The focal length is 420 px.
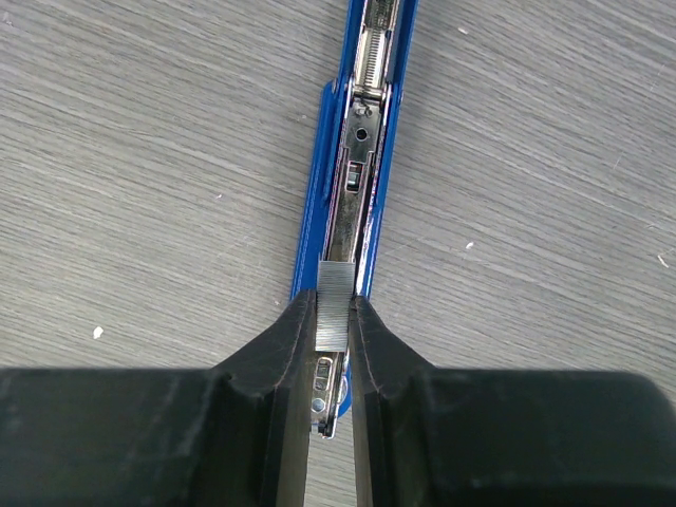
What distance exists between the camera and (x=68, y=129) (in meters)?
0.168

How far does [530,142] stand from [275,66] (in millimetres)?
114

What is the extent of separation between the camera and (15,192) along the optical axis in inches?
6.76

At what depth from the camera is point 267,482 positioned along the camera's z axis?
0.213 feet

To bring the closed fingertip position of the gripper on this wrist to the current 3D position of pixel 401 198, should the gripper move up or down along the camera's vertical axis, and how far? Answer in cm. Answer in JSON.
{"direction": "up", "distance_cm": 4.2}

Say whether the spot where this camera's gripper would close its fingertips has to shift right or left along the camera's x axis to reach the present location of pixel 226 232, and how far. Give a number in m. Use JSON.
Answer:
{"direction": "left", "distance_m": 0.046}

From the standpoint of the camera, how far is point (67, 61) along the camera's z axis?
0.536ft

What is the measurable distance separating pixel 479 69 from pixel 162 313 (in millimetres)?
174

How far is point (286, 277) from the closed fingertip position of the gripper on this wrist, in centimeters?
4.2

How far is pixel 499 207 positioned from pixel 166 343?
163 mm

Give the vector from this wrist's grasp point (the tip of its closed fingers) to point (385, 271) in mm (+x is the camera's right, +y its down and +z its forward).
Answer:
(23, -9, 38)

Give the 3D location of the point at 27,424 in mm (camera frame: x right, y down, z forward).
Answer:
(-24, 13, 31)

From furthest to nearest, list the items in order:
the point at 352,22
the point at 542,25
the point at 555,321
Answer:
the point at 555,321 > the point at 542,25 > the point at 352,22

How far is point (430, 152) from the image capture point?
0.586ft

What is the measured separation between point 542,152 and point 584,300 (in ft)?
0.242

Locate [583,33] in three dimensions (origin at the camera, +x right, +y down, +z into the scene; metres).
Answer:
(0.103, -0.092, 0.172)

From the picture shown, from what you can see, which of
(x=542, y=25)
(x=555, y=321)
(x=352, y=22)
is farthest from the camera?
(x=555, y=321)

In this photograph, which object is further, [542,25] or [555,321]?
[555,321]

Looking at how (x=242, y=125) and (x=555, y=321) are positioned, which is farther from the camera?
(x=555, y=321)

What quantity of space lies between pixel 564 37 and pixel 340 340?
0.156 meters

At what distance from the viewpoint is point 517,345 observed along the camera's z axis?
0.650ft

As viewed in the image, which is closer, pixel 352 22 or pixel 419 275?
pixel 352 22

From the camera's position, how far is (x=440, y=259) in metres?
0.188

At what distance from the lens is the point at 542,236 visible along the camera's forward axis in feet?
0.618

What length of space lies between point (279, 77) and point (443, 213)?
9.1 cm

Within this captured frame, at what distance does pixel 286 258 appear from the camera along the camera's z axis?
0.602 ft

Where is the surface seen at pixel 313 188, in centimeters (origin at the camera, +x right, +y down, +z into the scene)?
(-1.1, -2.6, 17.0)
